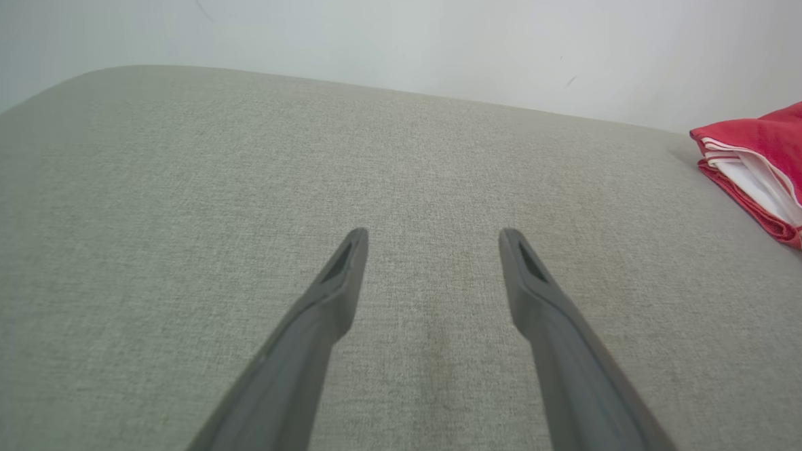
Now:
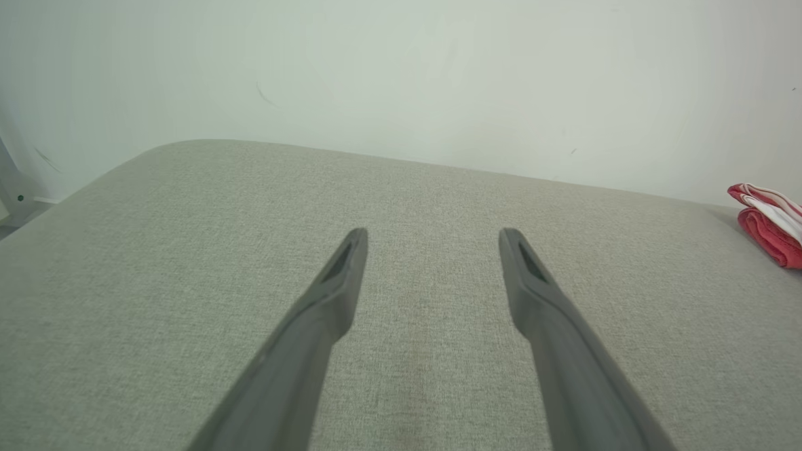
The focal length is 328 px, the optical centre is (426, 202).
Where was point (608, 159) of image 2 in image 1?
[610, 89]
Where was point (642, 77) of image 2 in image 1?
out of view
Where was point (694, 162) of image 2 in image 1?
[701, 94]
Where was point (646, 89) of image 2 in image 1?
[658, 6]
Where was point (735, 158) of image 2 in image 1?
[745, 90]
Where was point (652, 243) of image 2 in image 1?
[662, 180]
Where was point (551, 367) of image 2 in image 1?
on the gripper
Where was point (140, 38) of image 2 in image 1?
out of view
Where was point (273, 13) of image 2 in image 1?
out of view
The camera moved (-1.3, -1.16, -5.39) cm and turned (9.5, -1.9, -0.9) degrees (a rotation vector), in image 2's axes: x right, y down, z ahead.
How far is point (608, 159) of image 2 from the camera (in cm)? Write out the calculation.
In image 1: (610, 89)
Lens distortion: small
Without the rotation = (610, 89) rotated by (-9.5, 1.9, 0.9) degrees = (618, 148)
Parallax in y = 148 - 159 = -11 px
Pixels from centre = 148 - 202 = -54 px
Depth = (focal length · move down - pixels from centre · move ahead) / parallax = (328 · (-1.16) - (-54) · (-5.39)) / (-11) = (-380.48 - 291.06) / (-11) = -671.54 / (-11) = 61.0 cm
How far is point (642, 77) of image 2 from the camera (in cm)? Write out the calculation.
In image 1: out of view, so can't triangulate
Depth ≈ 54.2 cm
